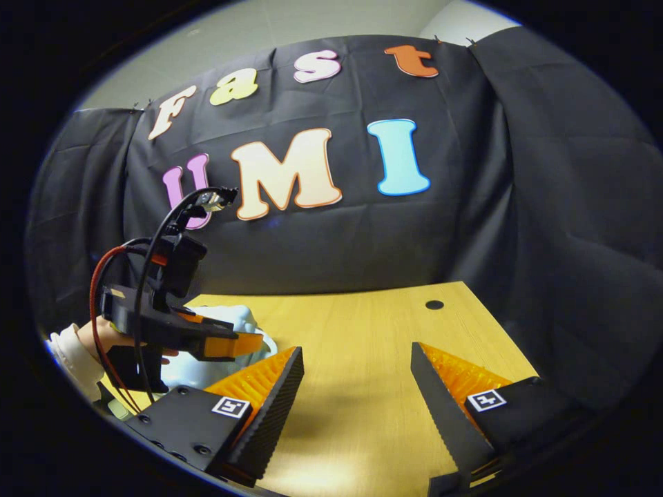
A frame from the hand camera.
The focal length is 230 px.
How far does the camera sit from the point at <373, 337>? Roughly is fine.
about 19 inches
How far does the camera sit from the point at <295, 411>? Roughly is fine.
about 11 inches
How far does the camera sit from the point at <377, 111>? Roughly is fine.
about 25 inches
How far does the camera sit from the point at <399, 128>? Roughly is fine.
about 24 inches
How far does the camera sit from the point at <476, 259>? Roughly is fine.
about 26 inches
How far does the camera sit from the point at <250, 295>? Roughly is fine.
about 33 inches
